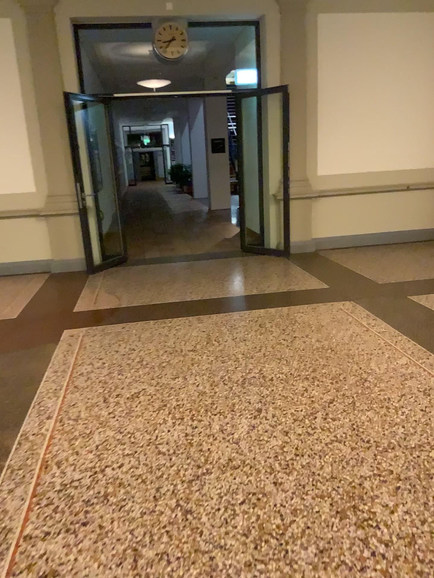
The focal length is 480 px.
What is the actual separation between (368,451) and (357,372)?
87cm

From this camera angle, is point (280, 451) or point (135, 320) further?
point (135, 320)

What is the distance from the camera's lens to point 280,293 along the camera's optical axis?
493 centimetres

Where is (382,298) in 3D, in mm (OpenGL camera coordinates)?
(1588, -147, -4602)

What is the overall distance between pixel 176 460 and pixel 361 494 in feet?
2.86

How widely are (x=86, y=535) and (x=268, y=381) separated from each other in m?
1.52

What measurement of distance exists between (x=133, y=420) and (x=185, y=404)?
0.33m

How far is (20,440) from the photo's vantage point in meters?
2.60

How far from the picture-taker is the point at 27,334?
13.7ft

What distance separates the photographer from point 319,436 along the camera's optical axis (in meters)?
2.49

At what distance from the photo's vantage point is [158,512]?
6.63ft

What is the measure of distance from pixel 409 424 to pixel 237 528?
1.16m

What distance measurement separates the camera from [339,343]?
3.65 m

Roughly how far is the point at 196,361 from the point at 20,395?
1.20m

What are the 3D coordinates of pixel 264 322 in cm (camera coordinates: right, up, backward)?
(42, -35, -419)

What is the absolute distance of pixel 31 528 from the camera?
77.8 inches

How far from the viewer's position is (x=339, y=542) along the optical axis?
5.95ft

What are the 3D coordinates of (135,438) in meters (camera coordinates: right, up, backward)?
(-0.43, -0.83, -2.56)

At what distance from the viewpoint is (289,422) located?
104 inches
